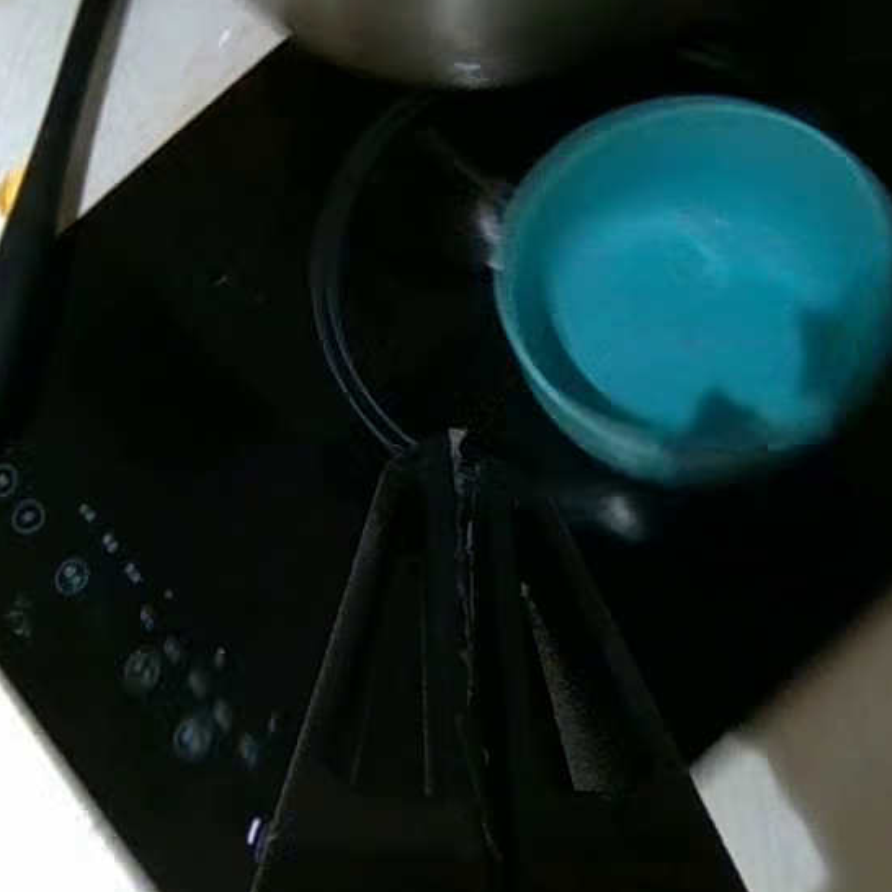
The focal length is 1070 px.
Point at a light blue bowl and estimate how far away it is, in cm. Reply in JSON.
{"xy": [701, 254], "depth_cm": 36.0}
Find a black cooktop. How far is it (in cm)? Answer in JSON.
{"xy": [280, 340], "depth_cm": 39.6}
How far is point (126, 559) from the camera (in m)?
0.386
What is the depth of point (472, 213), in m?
0.392
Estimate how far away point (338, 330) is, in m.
0.390
